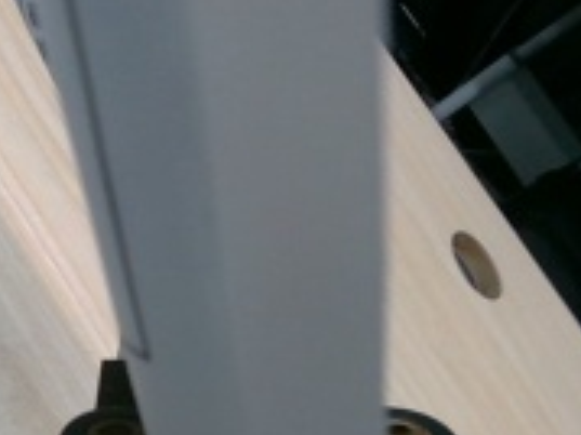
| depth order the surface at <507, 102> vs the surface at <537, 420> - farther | the surface at <507, 102> |
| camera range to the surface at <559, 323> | 522 mm |
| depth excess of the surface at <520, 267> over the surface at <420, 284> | 109 mm |
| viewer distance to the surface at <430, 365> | 381 mm |
